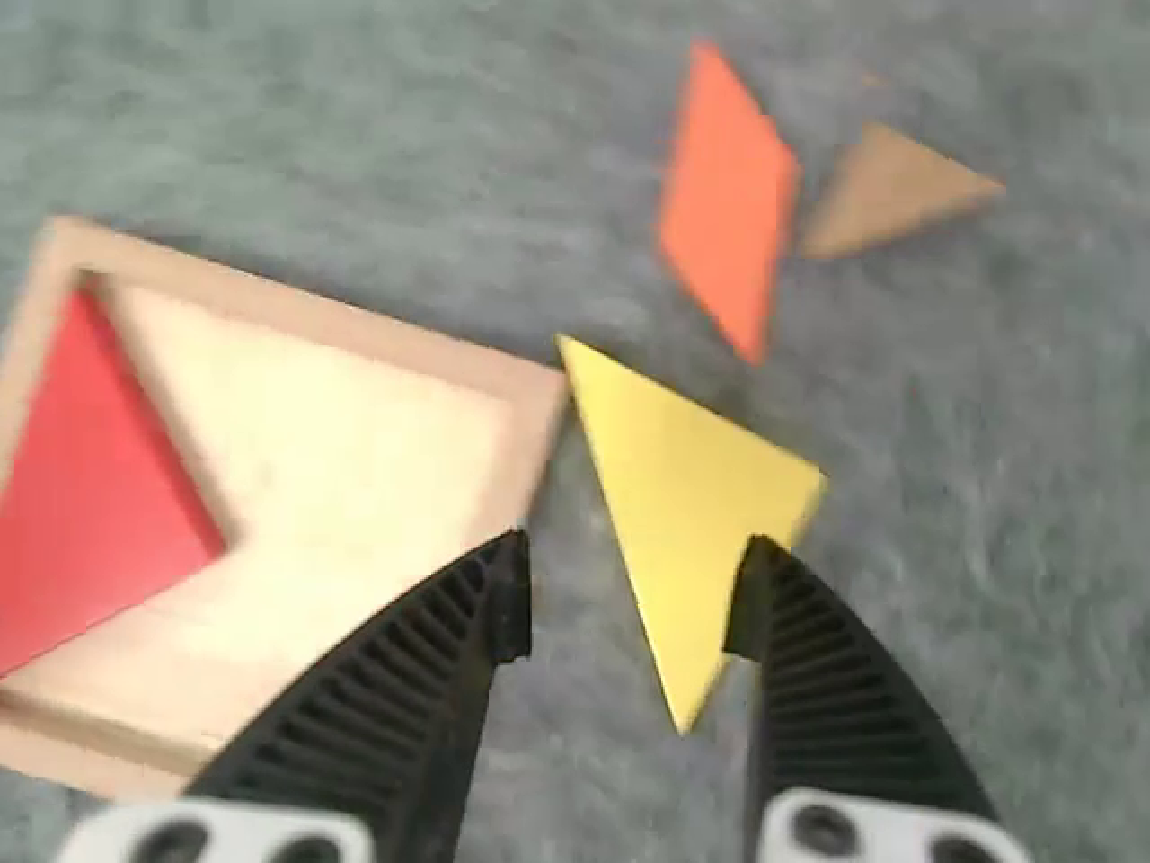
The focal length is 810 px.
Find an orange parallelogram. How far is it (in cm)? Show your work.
Pixel: (728, 193)
Edges: (664, 191), (793, 214)
Size in the image = √((793 - 664)² + (214 - 191)²) = 131 px
True size ≈ 3.1 cm
Depth = focal length × true size / size in the image = 810 × 3.1 / 131 = 19.2 cm
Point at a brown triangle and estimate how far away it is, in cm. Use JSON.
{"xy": [886, 189], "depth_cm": 19.1}
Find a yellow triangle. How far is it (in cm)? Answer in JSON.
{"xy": [690, 495], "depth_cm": 18.5}
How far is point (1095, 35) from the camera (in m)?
0.193
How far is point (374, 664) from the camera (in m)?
0.096
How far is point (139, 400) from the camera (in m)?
0.187
